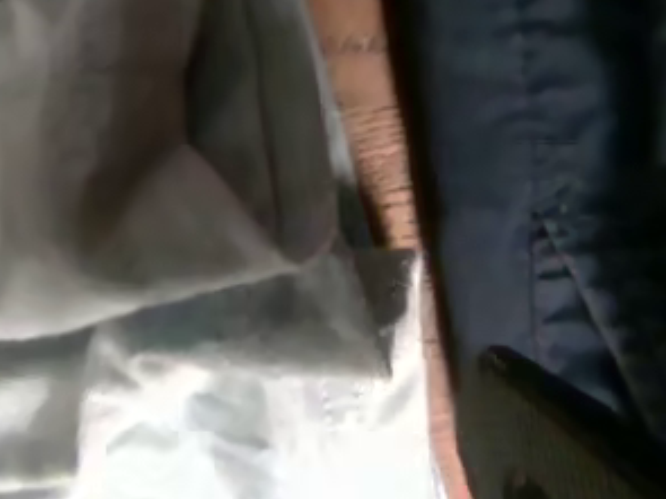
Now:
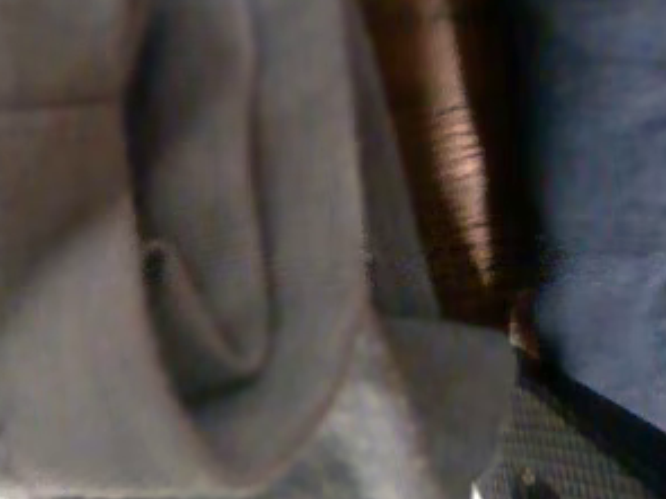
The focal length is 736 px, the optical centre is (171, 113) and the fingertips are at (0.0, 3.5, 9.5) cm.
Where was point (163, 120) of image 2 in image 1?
[203, 100]
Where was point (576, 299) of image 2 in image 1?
[460, 238]
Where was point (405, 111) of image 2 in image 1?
[345, 109]
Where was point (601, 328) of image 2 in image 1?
[478, 258]
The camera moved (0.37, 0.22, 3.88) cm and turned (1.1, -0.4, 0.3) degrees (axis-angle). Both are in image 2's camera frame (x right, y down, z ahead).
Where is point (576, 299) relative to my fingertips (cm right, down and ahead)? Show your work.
Same point in image 1: (460, 238)
Lens distortion: small
Corrected for the turn = (460, 238) rotated by (-1.1, 0.4, -0.3) degrees = (468, 251)
Parallax in x = 468 - 576 = -108 px
Pixels from centre = 468 - 171 = 297 px
Depth = (focal length * move right - pixels from centre * move ahead) / parallax = (736 * 0.37 - 297 * 3.88) / (-108) = (272.32 - 1152.36) / (-108) = -880.04 / (-108) = 8.1 cm
Right of the camera = (x - centre x) * depth / focal length = (576 - 171) * 8.1 / 736 = 4.5 cm
Down from the camera = (y - centre y) * depth / focal length = (299 - 113) * 8.1 / 736 = 2.0 cm
From the fingertips = (right, down, depth) - fingertips = (4.5, 2.0, 8.1) - (0.0, 3.5, 9.5) = (4.5, -1.5, -1.4) cm
Would the fingertips close on that exact spot? no
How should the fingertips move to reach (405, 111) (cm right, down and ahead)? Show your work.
Same point in image 1: (345, 109)
Lens distortion: small
Corrected for the turn = (345, 109) rotated by (-1.1, 0.4, -0.3) degrees = (350, 122)
Parallax in x = 350 - 405 = -55 px
Pixels from centre = 350 - 171 = 179 px
Depth = (focal length * move right - pixels from centre * move ahead) / parallax = (736 * 0.37 - 179 * 3.88) / (-55) = (272.32 - 694.52) / (-55) = -422.2 / (-55) = 7.7 cm
Right of the camera = (x - centre x) * depth / focal length = (405 - 171) * 7.7 / 736 = 2.4 cm
Down from the camera = (y - centre y) * depth / focal length = (111 - 113) * 7.7 / 736 = 0.0 cm
From the fingertips = (right, down, depth) - fingertips = (2.4, 0.0, 7.7) - (0.0, 3.5, 9.5) = (2.4, -3.5, -1.8) cm
Would the fingertips close on that exact spot? no
